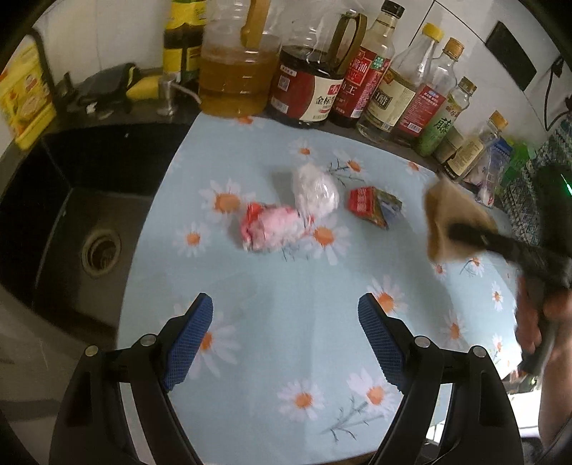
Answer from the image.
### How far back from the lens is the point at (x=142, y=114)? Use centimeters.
Estimated at 25.9 centimeters.

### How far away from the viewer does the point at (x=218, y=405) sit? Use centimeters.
Approximately 13.6 centimeters.

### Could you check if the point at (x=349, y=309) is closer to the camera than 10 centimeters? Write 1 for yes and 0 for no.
0

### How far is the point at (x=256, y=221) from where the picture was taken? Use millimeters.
That's 185 millimeters.

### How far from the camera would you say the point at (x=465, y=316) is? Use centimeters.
Its depth is about 22.7 centimeters.

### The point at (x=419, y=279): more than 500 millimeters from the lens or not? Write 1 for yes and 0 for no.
0

